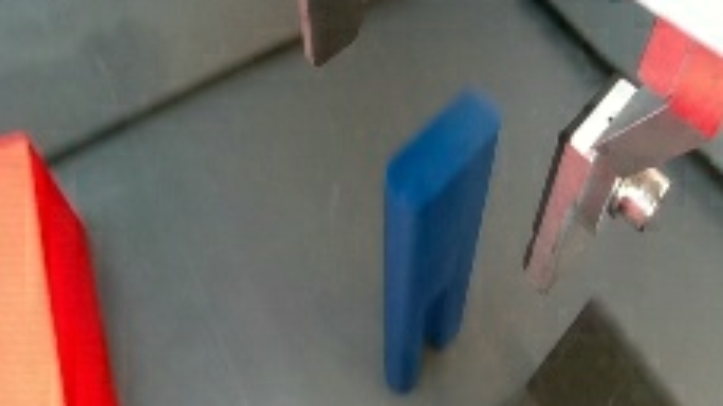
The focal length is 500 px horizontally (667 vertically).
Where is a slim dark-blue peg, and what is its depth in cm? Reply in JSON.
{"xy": [436, 239], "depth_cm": 15.3}
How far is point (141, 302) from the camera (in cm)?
23.0
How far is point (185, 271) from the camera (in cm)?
23.8
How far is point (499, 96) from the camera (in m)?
0.296
